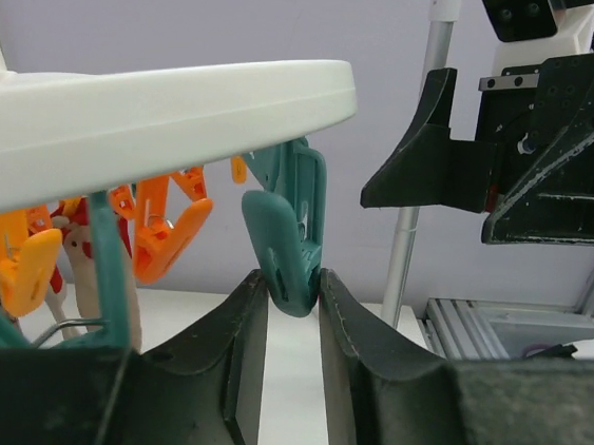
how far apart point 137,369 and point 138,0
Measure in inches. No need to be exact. 26
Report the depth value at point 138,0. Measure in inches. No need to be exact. 22
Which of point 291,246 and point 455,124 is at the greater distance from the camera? point 455,124
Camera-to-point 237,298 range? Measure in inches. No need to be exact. 4
